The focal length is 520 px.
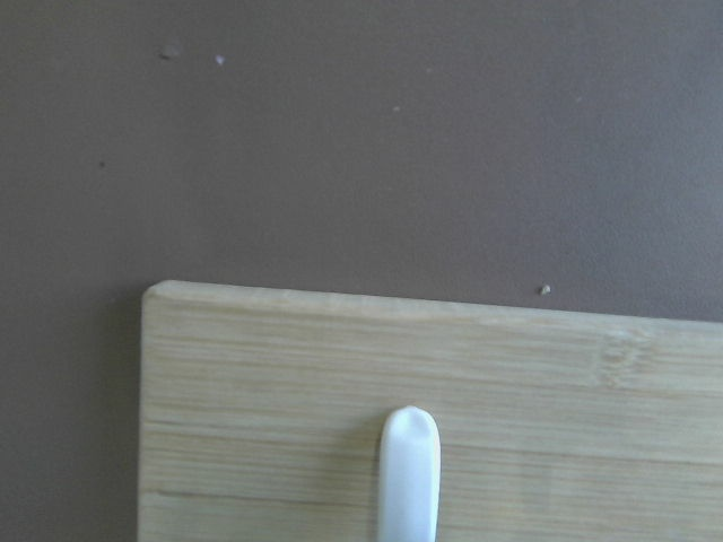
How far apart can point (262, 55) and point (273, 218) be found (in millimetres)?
50

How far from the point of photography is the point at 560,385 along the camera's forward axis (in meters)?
0.159

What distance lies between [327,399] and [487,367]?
0.049m

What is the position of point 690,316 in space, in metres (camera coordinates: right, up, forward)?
(0.109, -0.016, 0.173)

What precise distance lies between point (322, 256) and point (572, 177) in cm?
8.4

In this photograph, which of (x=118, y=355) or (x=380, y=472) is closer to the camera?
(x=380, y=472)

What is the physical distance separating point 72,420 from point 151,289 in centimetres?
6.0

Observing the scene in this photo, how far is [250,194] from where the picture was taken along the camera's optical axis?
166 mm

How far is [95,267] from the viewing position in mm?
169

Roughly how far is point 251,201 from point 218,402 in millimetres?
63

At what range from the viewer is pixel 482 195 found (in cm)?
16.7

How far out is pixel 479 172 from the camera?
0.166 metres

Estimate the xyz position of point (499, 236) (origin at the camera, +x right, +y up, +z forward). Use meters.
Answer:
(0.044, 0.011, 0.169)

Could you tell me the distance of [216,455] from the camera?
0.161m

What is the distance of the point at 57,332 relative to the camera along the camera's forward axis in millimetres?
172

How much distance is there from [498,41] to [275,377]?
0.123m

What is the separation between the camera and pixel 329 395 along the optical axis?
0.158 meters

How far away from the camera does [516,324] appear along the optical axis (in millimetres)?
156

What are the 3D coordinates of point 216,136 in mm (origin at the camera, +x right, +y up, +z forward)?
(-46, 42, 163)
